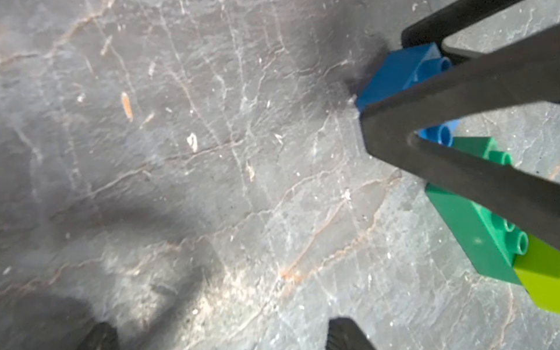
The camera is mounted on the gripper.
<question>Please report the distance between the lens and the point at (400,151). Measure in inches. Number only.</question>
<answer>5.4</answer>
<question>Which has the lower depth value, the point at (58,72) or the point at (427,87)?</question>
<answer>point at (58,72)</answer>
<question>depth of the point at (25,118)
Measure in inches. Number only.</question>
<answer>3.2</answer>
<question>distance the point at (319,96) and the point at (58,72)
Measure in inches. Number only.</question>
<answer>3.5</answer>
